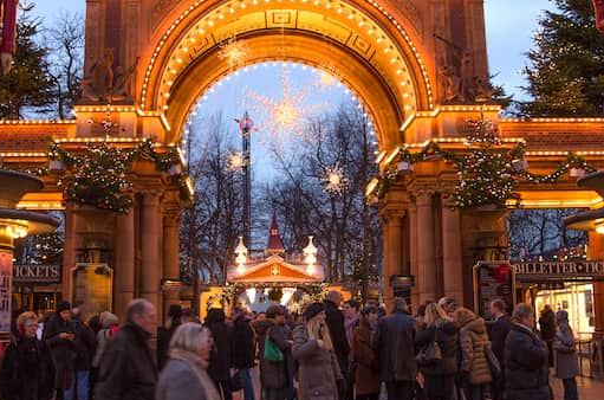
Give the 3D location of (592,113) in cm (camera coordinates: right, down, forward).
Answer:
(1091, -329, 3024)

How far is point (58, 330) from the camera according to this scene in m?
12.7

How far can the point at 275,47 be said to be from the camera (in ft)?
92.6

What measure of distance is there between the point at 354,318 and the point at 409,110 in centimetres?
1249

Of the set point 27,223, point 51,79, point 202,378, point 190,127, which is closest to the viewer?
point 202,378

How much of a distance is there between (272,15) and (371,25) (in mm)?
4141

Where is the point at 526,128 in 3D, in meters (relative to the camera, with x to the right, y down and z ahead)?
(6.58, -2.11, 23.55)

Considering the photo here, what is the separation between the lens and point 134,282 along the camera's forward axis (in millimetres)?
22177

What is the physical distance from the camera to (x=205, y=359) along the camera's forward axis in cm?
528

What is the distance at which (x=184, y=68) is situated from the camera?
2703 centimetres

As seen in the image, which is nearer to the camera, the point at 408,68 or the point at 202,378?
the point at 202,378

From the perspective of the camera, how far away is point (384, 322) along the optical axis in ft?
36.0

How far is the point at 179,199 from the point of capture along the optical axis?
28431 mm

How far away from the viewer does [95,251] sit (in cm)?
2057

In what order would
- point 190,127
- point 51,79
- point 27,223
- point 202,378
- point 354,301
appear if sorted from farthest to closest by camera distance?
point 190,127 > point 51,79 > point 354,301 > point 27,223 > point 202,378

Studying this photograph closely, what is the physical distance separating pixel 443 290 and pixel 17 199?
1491cm

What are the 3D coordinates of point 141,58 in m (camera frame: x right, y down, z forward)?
(-4.66, -4.09, 22.68)

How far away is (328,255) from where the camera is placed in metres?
47.1

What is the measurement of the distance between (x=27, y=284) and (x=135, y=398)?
16559 millimetres

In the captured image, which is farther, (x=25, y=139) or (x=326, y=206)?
(x=326, y=206)

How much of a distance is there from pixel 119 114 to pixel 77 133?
1.33 m

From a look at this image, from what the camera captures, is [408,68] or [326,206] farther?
[326,206]

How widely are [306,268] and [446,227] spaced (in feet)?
44.7
